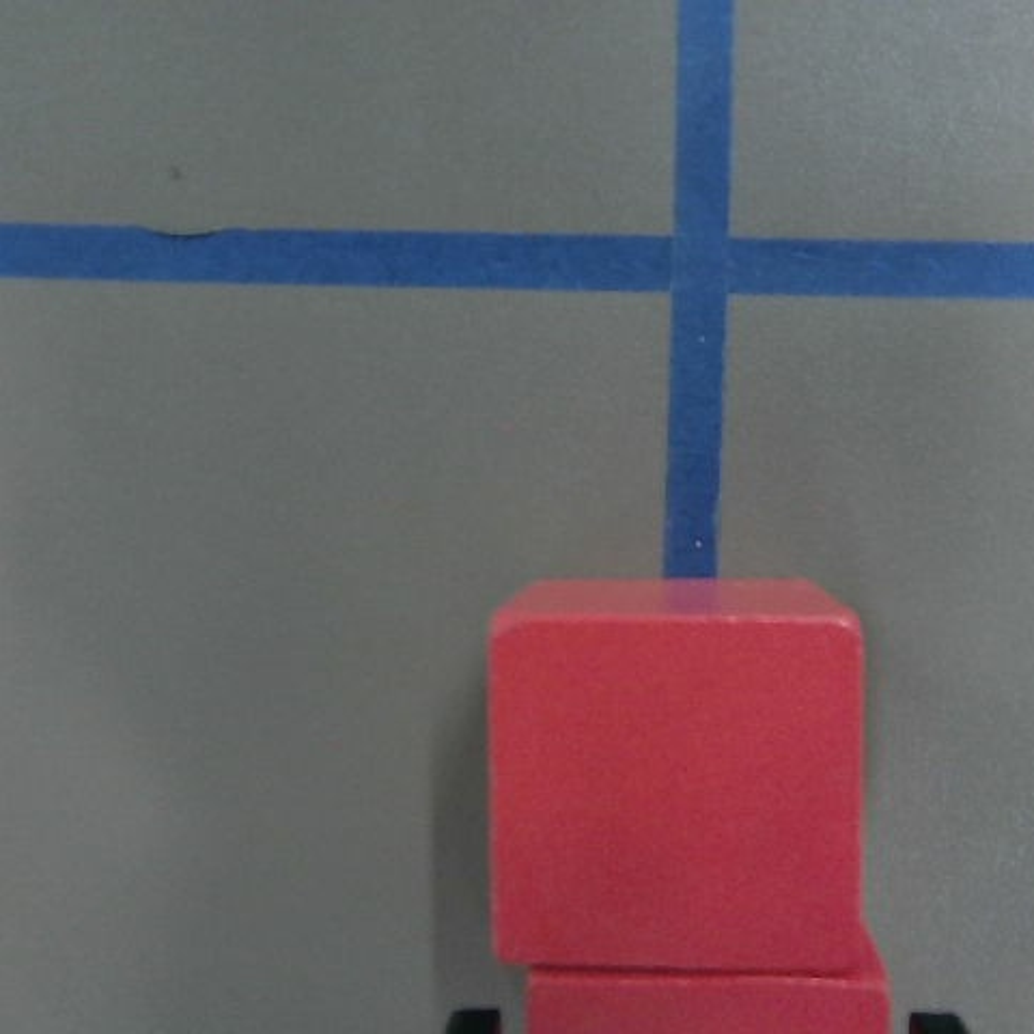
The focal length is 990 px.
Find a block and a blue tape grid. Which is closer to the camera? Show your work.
Block: at (677, 720), depth ≈ 13.2 cm
Blue tape grid: at (692, 263), depth ≈ 18.1 cm
Compare the depths: 13.2 < 18.1
Answer: block
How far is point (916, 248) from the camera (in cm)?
17.9
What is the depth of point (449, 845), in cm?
19.0
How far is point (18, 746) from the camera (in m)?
0.19
